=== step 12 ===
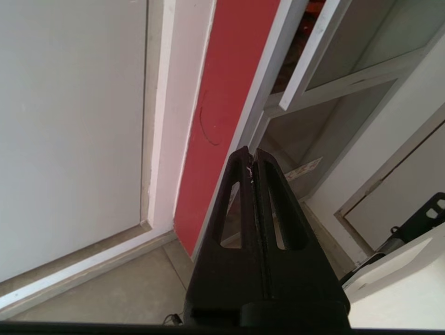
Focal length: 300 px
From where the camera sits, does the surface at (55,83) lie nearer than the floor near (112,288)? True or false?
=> true
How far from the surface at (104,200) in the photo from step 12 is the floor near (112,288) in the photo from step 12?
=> 48.1 centimetres
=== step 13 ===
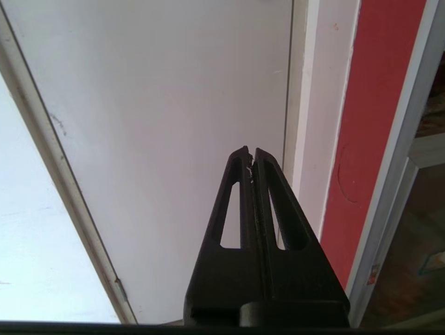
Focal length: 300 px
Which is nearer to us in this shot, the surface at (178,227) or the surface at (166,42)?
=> the surface at (166,42)
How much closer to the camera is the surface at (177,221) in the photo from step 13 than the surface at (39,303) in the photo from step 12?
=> 26.0 centimetres
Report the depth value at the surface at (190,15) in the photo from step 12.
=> 57.4 centimetres
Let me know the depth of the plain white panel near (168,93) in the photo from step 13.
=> 61.7 centimetres
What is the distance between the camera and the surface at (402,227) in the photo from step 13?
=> 68.5 centimetres
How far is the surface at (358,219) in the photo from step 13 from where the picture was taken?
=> 69.7 centimetres
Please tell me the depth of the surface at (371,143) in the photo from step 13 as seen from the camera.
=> 60.8 centimetres
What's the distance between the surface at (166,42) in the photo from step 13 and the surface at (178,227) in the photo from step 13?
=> 46.9 centimetres
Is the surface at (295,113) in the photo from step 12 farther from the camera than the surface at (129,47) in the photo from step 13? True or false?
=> true
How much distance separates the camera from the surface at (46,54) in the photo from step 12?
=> 51.0 centimetres
